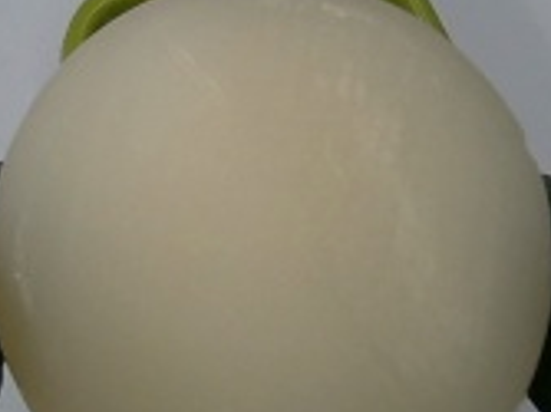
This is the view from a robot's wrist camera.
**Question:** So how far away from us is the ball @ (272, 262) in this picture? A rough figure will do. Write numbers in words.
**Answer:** Seventy-one millimetres.

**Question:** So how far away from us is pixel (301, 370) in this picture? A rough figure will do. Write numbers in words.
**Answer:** Seventy-two millimetres.

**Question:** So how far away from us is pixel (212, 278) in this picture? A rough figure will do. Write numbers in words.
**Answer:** Seventy-one millimetres.

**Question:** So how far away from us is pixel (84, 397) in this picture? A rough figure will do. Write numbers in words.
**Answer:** Seventy-two millimetres.

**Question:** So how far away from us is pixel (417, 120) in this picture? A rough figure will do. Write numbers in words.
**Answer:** Seventy-four millimetres.

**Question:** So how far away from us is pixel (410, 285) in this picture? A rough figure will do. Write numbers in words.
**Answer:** Seventy-three millimetres.

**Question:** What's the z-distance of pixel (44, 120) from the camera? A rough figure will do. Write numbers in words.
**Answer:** Seventy-five millimetres.

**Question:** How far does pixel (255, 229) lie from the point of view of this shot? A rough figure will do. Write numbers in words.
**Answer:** Seventy-one millimetres.

